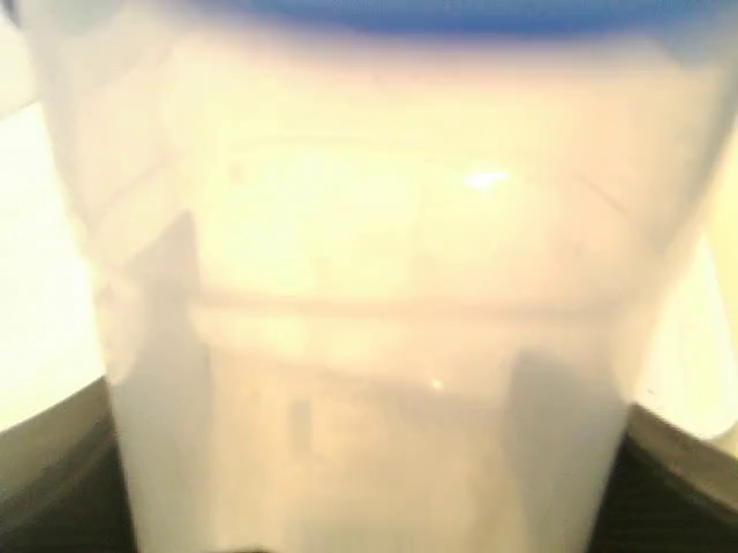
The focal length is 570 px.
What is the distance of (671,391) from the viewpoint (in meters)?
0.221

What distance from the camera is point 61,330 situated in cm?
27.4

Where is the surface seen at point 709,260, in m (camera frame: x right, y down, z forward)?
(0.169, 0.005, 0.282)

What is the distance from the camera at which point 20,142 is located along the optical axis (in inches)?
18.02

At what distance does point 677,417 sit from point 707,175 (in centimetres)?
21.6

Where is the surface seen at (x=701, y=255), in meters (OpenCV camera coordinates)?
(0.168, 0.002, 0.287)

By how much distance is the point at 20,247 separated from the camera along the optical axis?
1.101ft

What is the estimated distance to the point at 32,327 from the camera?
10.91 inches

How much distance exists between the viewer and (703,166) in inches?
14.50

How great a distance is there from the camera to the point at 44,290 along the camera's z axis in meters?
0.300

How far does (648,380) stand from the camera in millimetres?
225

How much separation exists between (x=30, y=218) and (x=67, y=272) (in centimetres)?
7.7

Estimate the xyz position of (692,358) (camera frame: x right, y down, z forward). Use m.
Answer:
(0.132, 0.044, 0.232)

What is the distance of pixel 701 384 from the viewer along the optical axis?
0.729 feet
